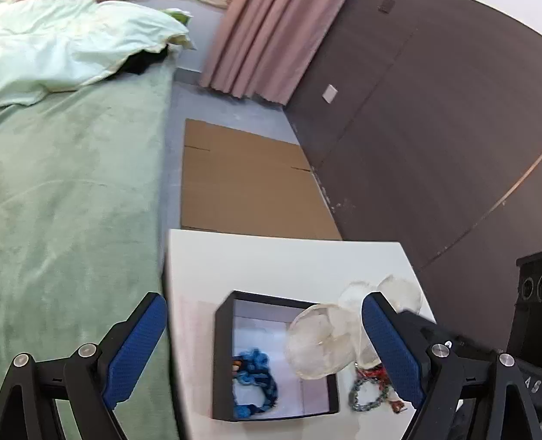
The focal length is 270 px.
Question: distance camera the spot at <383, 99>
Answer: 0.979 m, roughly.

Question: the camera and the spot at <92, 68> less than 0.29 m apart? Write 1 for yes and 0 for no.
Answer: 0

